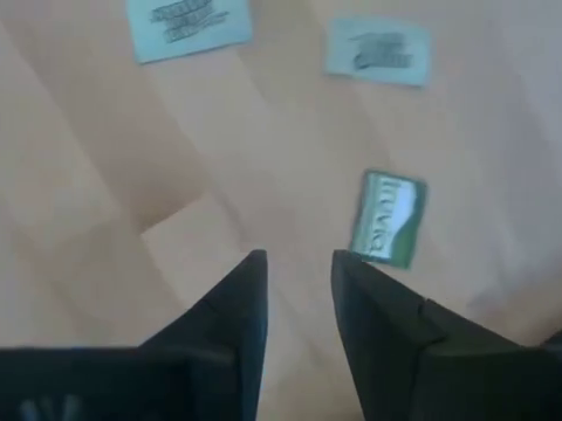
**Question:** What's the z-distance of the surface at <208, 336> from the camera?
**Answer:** Close to 6.0 centimeters.

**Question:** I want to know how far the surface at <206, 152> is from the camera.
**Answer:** Maybe 19.5 centimeters.

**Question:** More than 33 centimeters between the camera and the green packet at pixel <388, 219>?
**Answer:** nope

